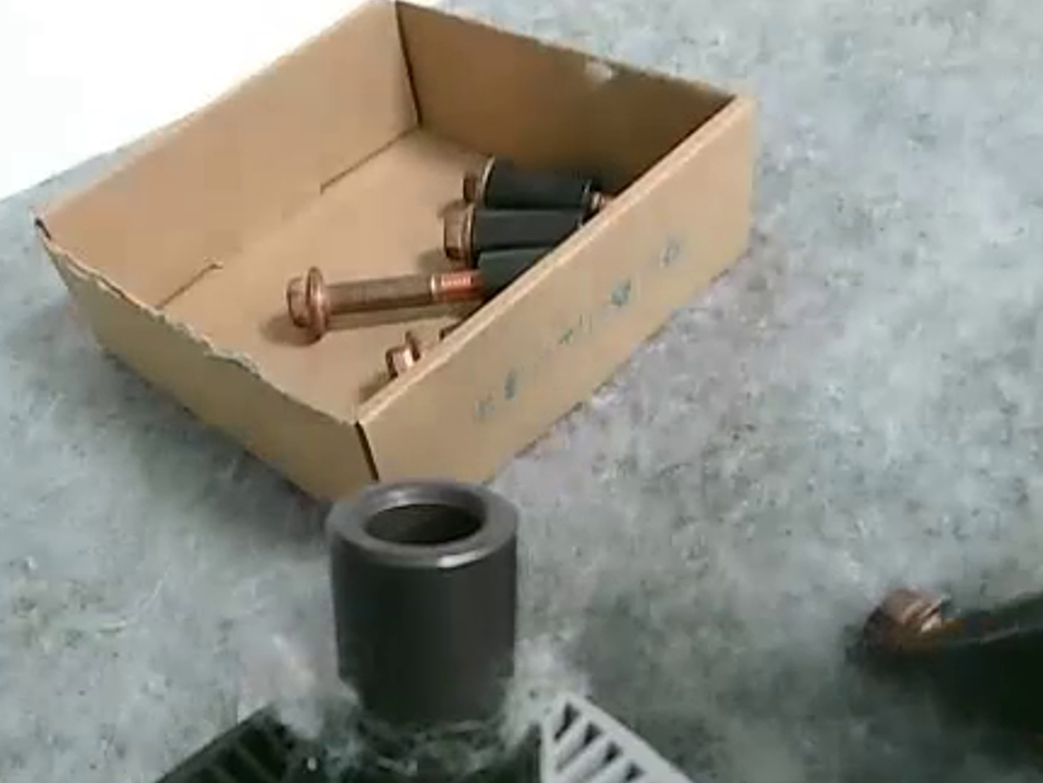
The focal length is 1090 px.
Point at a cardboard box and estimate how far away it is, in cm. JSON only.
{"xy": [331, 163], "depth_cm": 38.9}
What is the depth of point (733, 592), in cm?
25.6
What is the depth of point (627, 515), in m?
0.277
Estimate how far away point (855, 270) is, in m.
0.319
